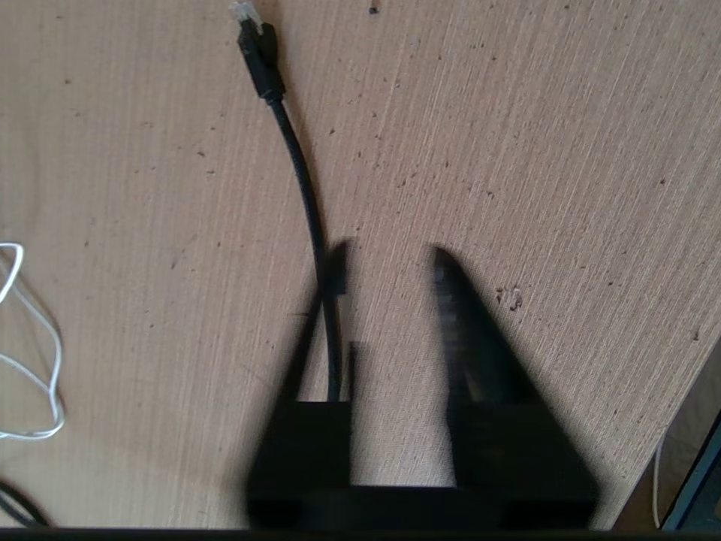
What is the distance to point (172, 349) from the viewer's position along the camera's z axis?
0.285m

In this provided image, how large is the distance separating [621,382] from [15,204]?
370 millimetres

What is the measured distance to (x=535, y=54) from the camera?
182 millimetres

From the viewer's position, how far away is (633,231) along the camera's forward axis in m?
0.181

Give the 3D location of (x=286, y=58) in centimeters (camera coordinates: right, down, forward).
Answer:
(-3.4, -9.7, 22.2)

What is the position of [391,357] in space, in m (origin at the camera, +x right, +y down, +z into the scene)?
(0.015, 0.041, 0.232)

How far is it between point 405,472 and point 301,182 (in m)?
0.150

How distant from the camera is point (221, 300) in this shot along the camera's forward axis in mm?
264

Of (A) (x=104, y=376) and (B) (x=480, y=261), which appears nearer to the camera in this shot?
(B) (x=480, y=261)

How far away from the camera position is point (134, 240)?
0.924ft

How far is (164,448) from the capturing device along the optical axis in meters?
0.304

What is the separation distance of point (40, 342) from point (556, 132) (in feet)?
1.149

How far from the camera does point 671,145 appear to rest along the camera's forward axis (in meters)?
0.171

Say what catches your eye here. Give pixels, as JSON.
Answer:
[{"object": "ethernet cable", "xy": [295, 154]}]

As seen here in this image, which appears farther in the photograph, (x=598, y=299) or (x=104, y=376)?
(x=104, y=376)

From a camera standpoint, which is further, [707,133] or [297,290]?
[297,290]

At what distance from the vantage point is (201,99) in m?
0.245

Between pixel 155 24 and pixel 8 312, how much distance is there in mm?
237
